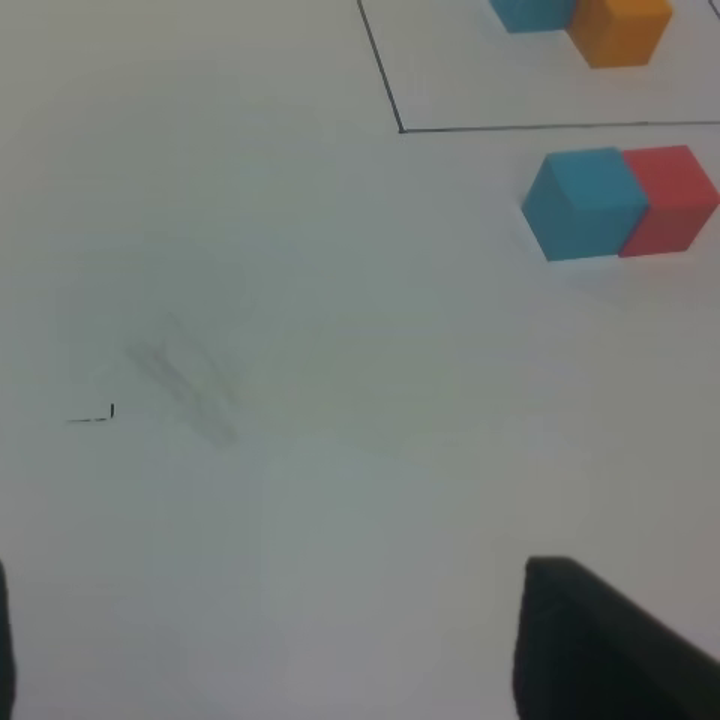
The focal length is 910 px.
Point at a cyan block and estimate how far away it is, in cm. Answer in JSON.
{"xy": [585, 206], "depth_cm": 43.1}
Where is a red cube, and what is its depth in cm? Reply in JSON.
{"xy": [681, 194], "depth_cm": 43.8}
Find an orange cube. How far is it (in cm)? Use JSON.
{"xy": [615, 33], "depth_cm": 53.4}
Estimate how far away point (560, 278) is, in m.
0.449
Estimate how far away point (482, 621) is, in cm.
34.8
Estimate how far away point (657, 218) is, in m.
0.439
